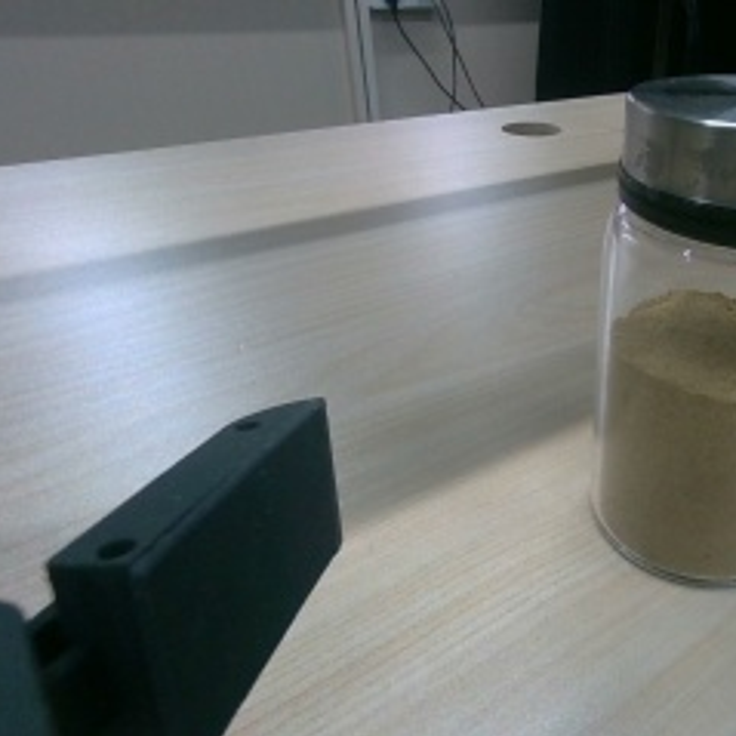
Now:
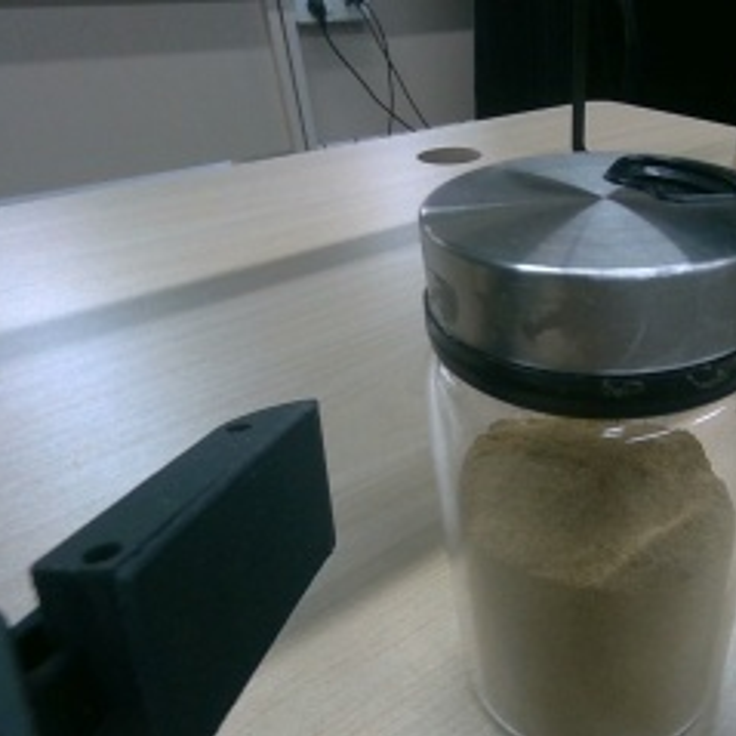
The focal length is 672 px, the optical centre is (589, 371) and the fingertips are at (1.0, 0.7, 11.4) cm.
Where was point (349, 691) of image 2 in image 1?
[496, 522]
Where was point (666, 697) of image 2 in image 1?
out of view
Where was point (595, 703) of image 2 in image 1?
[718, 518]
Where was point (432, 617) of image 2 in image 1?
[559, 478]
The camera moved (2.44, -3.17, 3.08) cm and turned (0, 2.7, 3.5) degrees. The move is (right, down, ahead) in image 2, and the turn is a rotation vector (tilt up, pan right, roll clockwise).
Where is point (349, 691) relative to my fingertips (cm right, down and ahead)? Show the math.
In image 1: (496, 522)
Lens distortion: small
Without the rotation = (496, 522) rotated by (0, -2.7, -3.5) degrees = (473, 530)
Disparity in y = 530 - 691 = -161 px
Pixels from centre = 530 - 371 = 159 px
Depth = (focal length * move down - pixels from centre * move ahead) / disparity = (672 * (-3.17) - 159 * 3.08) / (-161) = (-2130.24 - 489.72) / (-161) = -2619.96 / (-161) = 16.3 cm
Right of the camera ≈ -5.9 cm
Down from the camera ≈ 7.9 cm
From the fingertips = (right, down, depth) - fingertips = (-5.9, 7.9, 16.3) - (1.0, 0.7, 11.4) = (-6.9, 7.2, 4.9) cm
Between the fingers? no
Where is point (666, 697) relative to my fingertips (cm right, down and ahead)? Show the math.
In image 1: out of view, so can't triangulate
Estimated depth ≈ 14.5 cm
Right of the camera = (x - centre x) * depth / focal length = (666 - 589) * 14.5 / 672 = 1.7 cm
Down from the camera = (y - centre y) * depth / focal length = (697 - 371) * 14.5 / 672 = 7.0 cm
From the fingertips = (right, down, depth) - fingertips = (1.7, 7.0, 14.5) - (1.0, 0.7, 11.4) = (0.7, 6.3, 3.1) cm
Between the fingers? no
